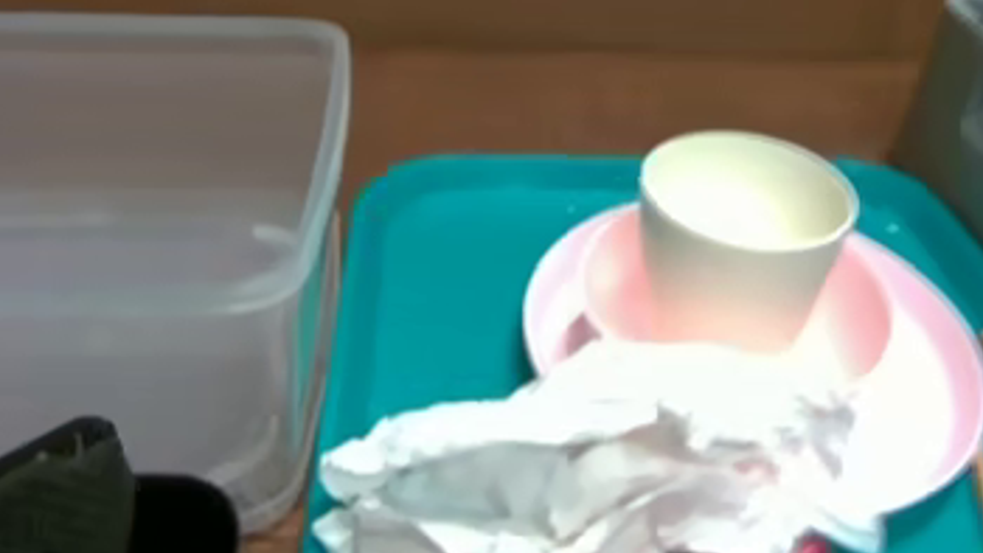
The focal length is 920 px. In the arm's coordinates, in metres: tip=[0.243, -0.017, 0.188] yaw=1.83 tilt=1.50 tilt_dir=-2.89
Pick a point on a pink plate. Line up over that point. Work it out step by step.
Pink plate: pixel (925, 385)
Going straight down, the gripper lands: below the picture
Gap right in the picture ≈ 0.161 m
Gap up in the picture ≈ 0.204 m
Picture right, in the arm's axes = (cos(yaw), sin(yaw)) = (cos(1.83), sin(1.83)) = (-0.256, 0.967)
Picture up, in the arm's axes = (-sin(yaw), cos(yaw)) = (-0.967, -0.256)
Move = gap right × picture right + gap up × picture up = 0.161 × (-0.256, 0.967) + 0.204 × (-0.967, -0.256) = (-0.238, 0.103) m
New position = tip + move = (0.243, -0.017) + (-0.238, 0.103) = (0.005, 0.086) m
Distance to move = √((-0.238)² + 0.103²) = 0.259 m
Lined up to begin with (within 0.02 m)? 0.259 ≥ 0.02, so no
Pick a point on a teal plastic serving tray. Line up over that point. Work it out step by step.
Teal plastic serving tray: pixel (459, 223)
Going straight down, the gripper lands: below the picture
Gap right in the picture ≈ -0.038 m
Gap up in the picture ≈ 0.310 m
Picture right, in the arm's axes = (cos(yaw), sin(yaw)) = (cos(1.83), sin(1.83)) = (-0.256, 0.967)
Picture up, in the arm's axes = (-sin(yaw), cos(yaw)) = (-0.967, -0.256)
Move = gap right × picture right + gap up × picture up = -0.038 × (-0.256, 0.967) + 0.310 × (-0.967, -0.256) = (-0.290, -0.116) m
New position = tip + move = (0.243, -0.017) + (-0.290, -0.116) = (-0.047, -0.133) m
Distance to move = √((-0.290)² + (-0.116)²) = 0.312 m
Lined up to begin with (within 0.02 m)? 0.312 ≥ 0.02, so no
